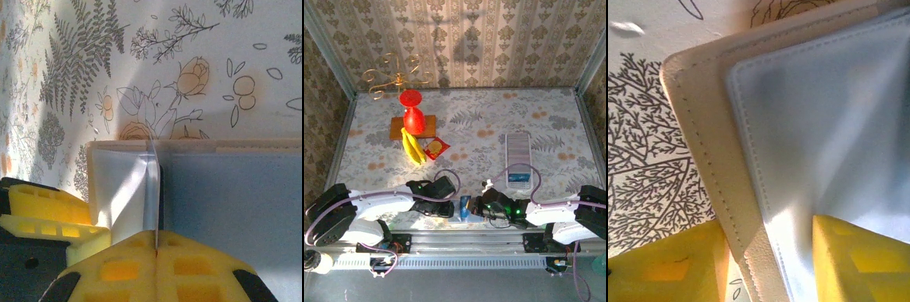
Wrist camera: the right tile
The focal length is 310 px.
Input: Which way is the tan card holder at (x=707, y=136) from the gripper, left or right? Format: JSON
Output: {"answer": "left"}
